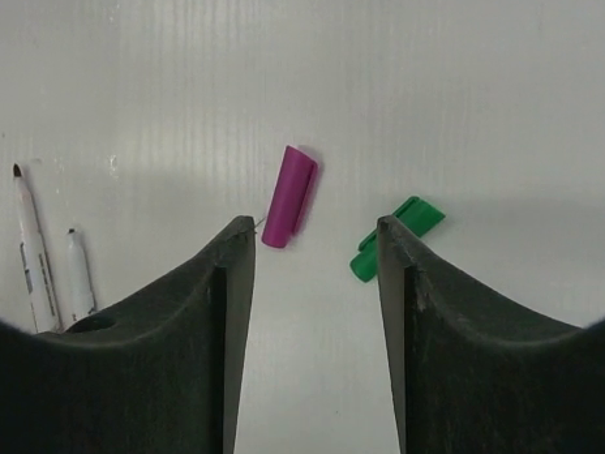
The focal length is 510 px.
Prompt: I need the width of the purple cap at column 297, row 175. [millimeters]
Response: around 14 millimeters

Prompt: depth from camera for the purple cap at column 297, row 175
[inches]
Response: around 8.2 inches

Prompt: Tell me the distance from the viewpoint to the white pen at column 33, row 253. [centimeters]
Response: around 24.3 centimeters

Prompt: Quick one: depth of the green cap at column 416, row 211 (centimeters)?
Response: around 19.7 centimeters

